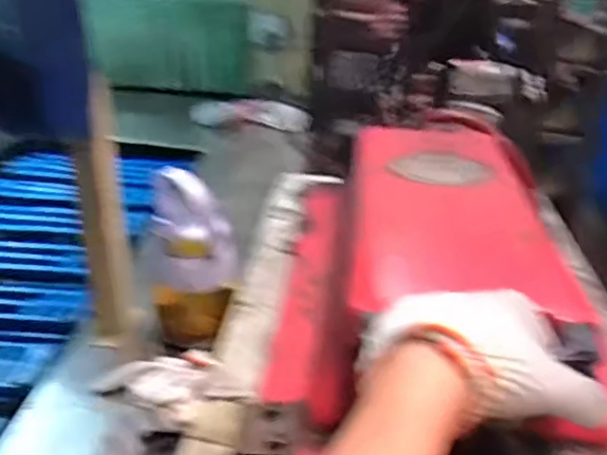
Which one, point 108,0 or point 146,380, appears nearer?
point 146,380

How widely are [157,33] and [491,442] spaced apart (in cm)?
189.7

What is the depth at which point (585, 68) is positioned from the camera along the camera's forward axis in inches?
92.87

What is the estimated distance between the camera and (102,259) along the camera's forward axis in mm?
824

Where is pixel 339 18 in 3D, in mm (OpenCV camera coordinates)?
(111, -637, 1982)

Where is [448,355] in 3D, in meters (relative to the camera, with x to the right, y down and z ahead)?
(0.068, 0.060, 0.296)

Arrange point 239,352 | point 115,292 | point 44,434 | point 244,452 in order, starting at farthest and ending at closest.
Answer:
point 115,292 → point 44,434 → point 239,352 → point 244,452

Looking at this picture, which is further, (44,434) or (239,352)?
(44,434)

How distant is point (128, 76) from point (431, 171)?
1701mm

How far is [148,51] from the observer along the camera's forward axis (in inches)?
81.80

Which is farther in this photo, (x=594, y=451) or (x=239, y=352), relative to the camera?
(x=239, y=352)

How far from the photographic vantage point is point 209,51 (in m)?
2.026

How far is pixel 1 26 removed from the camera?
0.573m

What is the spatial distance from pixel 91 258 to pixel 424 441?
639 millimetres

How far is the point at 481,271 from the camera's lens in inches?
23.09

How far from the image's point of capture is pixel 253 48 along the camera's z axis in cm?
196.4

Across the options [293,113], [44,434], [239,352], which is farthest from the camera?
[293,113]

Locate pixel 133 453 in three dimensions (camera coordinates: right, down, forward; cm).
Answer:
(-17.1, 22.9, 65.6)

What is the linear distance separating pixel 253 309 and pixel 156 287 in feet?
0.876

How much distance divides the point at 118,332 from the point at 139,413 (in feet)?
0.645

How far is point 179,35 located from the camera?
80.09 inches

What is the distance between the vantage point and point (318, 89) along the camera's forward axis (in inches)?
72.18

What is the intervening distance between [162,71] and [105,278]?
1406mm
